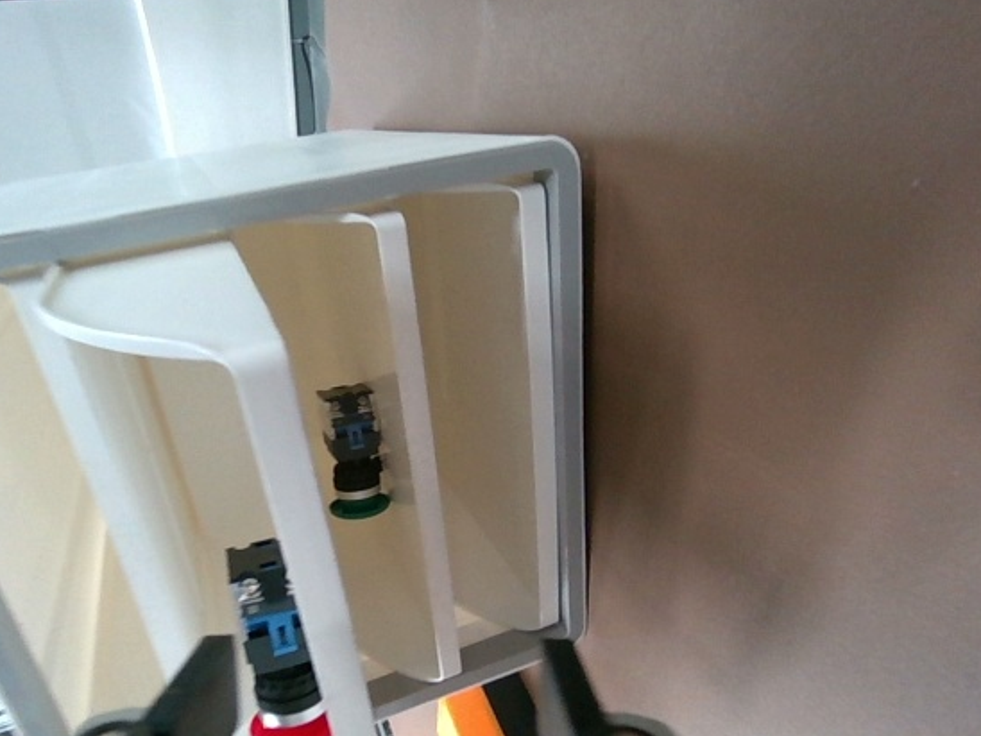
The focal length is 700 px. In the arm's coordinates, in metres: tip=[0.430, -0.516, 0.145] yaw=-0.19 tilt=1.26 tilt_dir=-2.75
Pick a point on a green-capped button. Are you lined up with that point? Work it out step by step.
Green-capped button: pixel (353, 459)
Where the gripper would land, going straight down: (864, 520)
Offset right in the picture ≈ -0.228 m
Offset up in the picture ≈ -0.115 m, after correcting for the viewing angle (in raw pixels, the point is above the landing spot)
Picture right, in the arm's axes = (cos(yaw), sin(yaw)) = (cos(-0.19), sin(-0.19)) = (0.982, -0.189)
Picture up, in the arm's axes = (-sin(yaw), cos(yaw)) = (0.189, 0.982)
Move = offset right * picture right + offset up * picture up = -0.228 * (0.982, -0.189) + (-0.115) * (0.189, 0.982) = (-0.246, -0.070) m
New position = tip + move = (0.430, -0.516) + (-0.246, -0.070) = (0.184, -0.586) m
Length of the move = sqrt((-0.246)^2 + (-0.070)^2) = 0.256 m
Lined up (within 0.02 m)? 0.256 >= 0.02, so no
